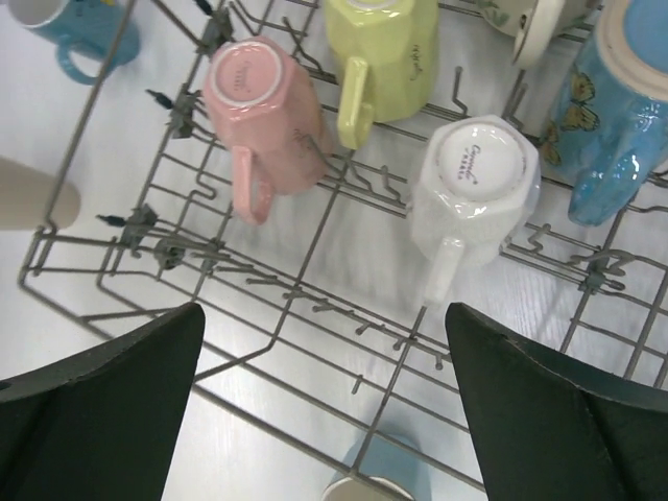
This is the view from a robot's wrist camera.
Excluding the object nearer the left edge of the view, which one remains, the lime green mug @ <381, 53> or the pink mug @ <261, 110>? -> The lime green mug
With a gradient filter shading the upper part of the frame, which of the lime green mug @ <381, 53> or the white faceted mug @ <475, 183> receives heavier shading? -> The lime green mug
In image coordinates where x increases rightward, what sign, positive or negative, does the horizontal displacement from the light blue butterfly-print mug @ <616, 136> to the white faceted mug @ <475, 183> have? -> Negative
